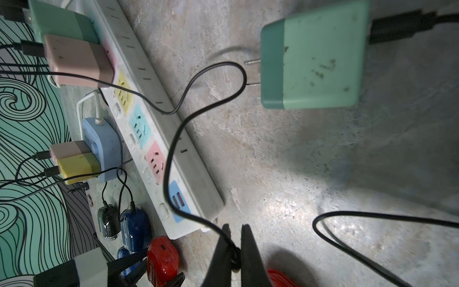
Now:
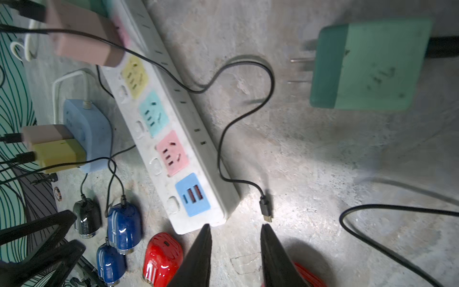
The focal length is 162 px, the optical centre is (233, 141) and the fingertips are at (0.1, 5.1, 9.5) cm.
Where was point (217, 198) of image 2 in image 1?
[196, 204]
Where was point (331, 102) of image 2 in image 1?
[280, 102]
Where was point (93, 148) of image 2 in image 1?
[105, 159]
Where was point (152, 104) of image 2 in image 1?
[138, 118]
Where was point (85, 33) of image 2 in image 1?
[76, 62]
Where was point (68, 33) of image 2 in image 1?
[60, 65]
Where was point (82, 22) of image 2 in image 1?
[75, 52]
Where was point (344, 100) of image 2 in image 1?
[291, 100]
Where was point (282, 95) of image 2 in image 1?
[249, 98]
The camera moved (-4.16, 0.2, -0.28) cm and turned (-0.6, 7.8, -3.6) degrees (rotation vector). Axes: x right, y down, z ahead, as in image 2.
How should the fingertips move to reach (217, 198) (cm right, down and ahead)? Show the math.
Same point in image 1: (196, 204)
Lens distortion: small
Without the rotation = (196, 204) rotated by (0.6, -7.8, 3.6) degrees = (168, 201)
Shift in x = 168 - 217 = -49 px
Pixels from centre = 168 - 233 = -65 px
Depth = (focal length * move right - pixels from centre * move ahead) / shift = (162 * (-4.16) - (-65) * (-0.28)) / (-49) = (-673.92 - 18.2) / (-49) = -692.12 / (-49) = 14.1 cm
Right of the camera ~ -1.3 cm
Down from the camera ~ 4.6 cm
Offset = (right, down, depth) - fingertips = (-1.3, 4.6, 14.1) - (0.1, 5.1, 9.5) = (-1.4, -0.5, 4.6) cm
Between the fingers? no
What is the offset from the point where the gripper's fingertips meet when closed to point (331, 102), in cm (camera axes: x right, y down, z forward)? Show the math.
Same point in image 1: (280, 102)
Lens distortion: small
Without the rotation = (280, 102) rotated by (0.6, -7.8, 3.6) degrees = (259, 104)
Shift in x = 259 - 331 = -72 px
Pixels from centre = 259 - 233 = 26 px
Depth = (focal length * move right - pixels from centre * move ahead) / shift = (162 * (-4.16) - 26 * (-0.28)) / (-72) = (-673.92 - (-7.28)) / (-72) = -666.64 / (-72) = 9.3 cm
Right of the camera = (x - centre x) * depth / focal length = (331 - 233) * 9.3 / 162 = 5.6 cm
Down from the camera = (y - centre y) * depth / focal length = (102 - 141) * 9.3 / 162 = -2.2 cm
Offset = (right, down, depth) - fingertips = (5.6, -2.2, 9.3) - (0.1, 5.1, 9.5) = (5.5, -7.3, -0.2) cm
Between the fingers? no
